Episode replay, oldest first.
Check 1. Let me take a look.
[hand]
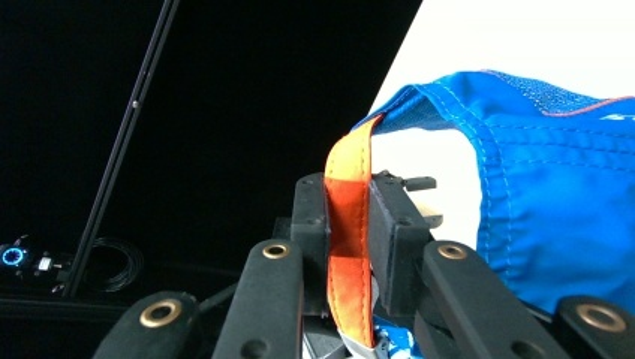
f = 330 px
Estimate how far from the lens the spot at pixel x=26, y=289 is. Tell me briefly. Approximately 1108 mm.
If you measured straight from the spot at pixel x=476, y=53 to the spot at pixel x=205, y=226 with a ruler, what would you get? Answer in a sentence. They're about 1168 mm apart.
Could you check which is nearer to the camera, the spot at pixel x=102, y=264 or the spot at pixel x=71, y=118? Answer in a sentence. The spot at pixel x=71, y=118 is nearer the lens.
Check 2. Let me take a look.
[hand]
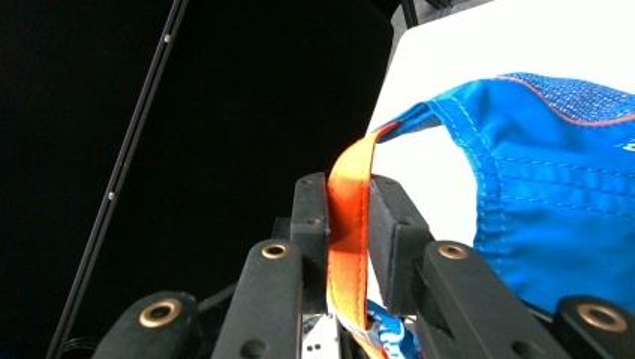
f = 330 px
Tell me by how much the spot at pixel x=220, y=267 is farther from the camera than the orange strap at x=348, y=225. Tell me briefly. Roughly 1163 mm.
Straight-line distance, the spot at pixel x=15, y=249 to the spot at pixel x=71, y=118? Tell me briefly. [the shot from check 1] Around 482 mm, point to point.
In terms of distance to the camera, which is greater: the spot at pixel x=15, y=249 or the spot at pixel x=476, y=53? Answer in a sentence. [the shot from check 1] The more distant is the spot at pixel x=15, y=249.
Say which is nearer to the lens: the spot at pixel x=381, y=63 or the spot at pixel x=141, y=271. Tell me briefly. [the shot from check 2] Should be the spot at pixel x=141, y=271.
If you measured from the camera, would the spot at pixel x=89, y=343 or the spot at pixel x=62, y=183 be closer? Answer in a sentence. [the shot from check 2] The spot at pixel x=62, y=183 sits closer.
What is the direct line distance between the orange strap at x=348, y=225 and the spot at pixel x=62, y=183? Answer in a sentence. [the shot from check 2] My estimate is 1152 mm.
